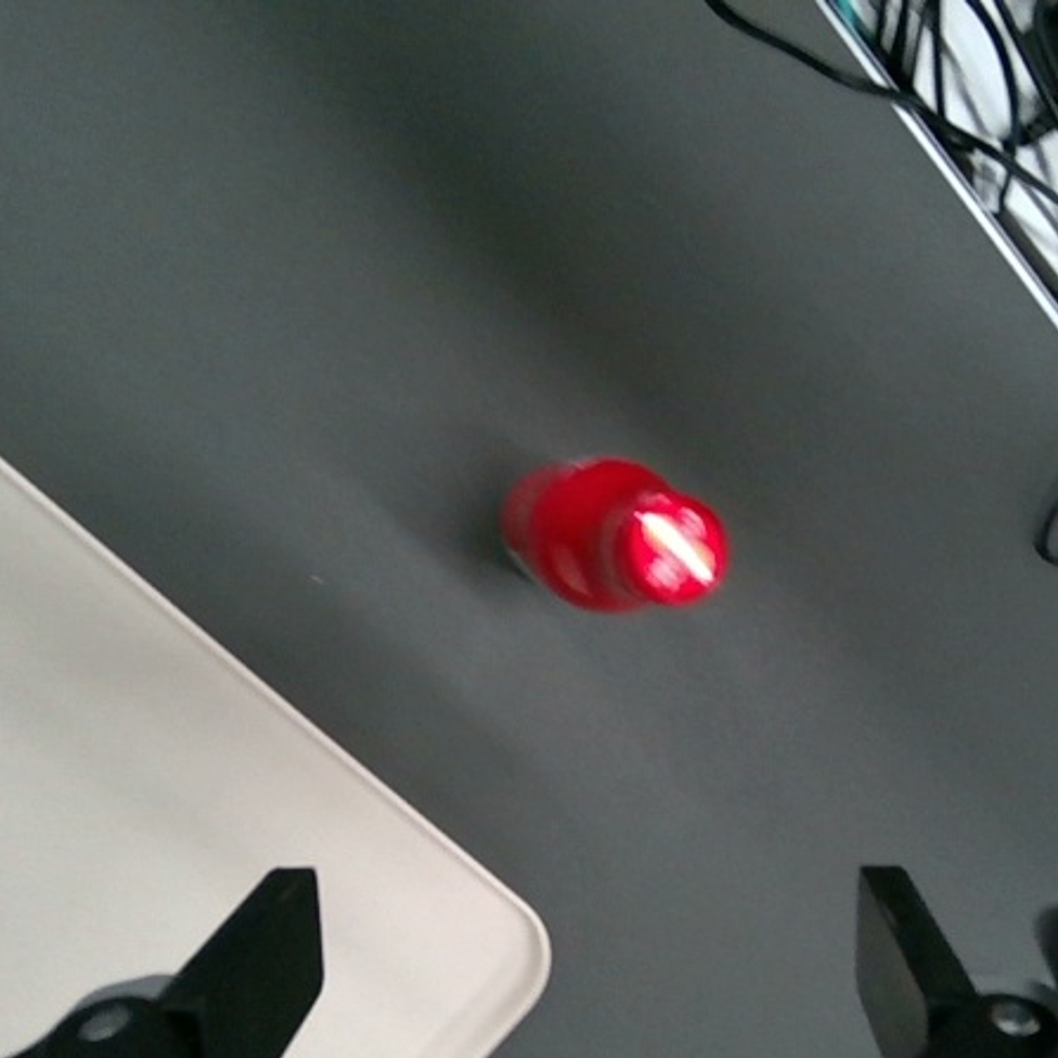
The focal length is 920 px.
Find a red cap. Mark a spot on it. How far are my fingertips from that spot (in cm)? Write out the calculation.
Where the fingertips would meet: at (578, 882), depth ≈ 15.5 cm
Red cap: at (675, 550), depth ≈ 22.2 cm
Forward = object depth − fingertip depth = 22.2 − 15.5 = 6.7 cm
Right of the fingertips ≈ 1.9 cm
Down from the fingertips ≈ -5.8 cm
Straight-line distance = √(forward² + right² + down²) = √(6.7² + 1.9² + (-5.8)²) = 9.1 cm
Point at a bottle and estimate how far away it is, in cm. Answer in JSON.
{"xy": [602, 531], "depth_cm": 24.8}
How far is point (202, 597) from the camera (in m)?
0.362
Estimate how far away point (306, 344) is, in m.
0.366
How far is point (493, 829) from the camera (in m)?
0.401
